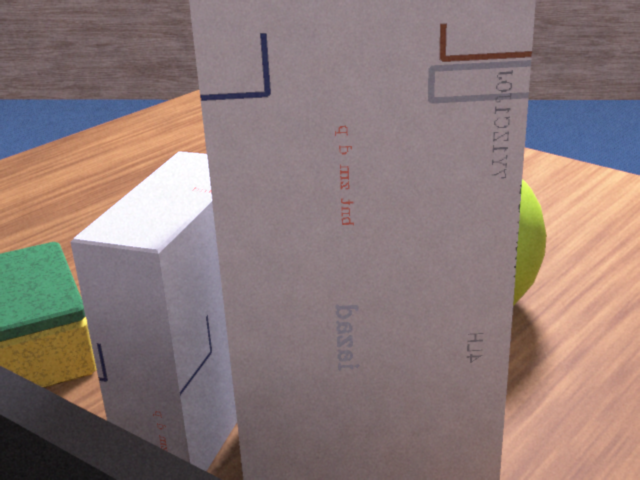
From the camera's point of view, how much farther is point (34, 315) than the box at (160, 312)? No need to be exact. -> 69 mm
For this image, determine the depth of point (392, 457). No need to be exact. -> 233 mm
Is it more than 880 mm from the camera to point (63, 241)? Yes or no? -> no
